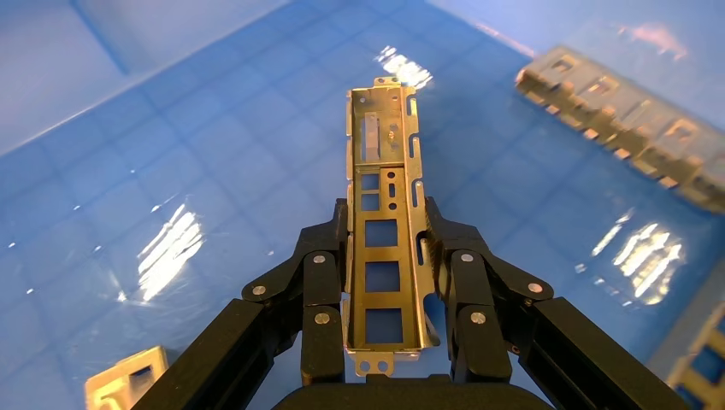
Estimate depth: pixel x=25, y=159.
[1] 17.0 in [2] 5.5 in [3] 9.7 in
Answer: 3
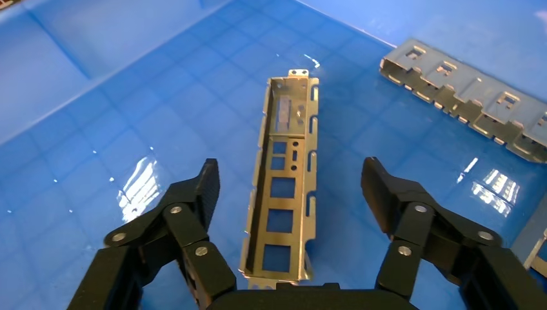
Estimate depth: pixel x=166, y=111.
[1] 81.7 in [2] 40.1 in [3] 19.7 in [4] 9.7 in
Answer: 4
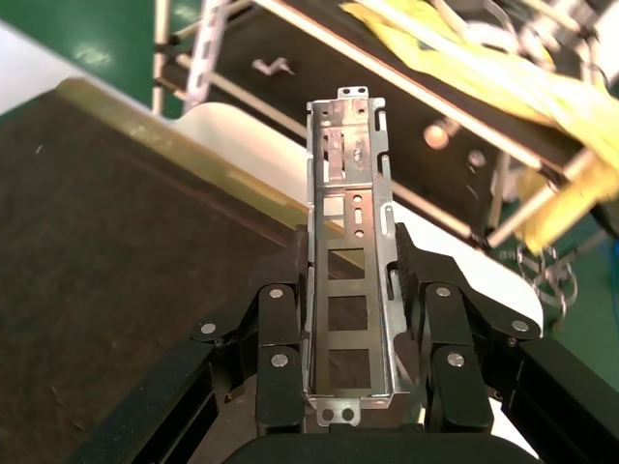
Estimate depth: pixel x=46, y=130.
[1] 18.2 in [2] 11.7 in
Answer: 1
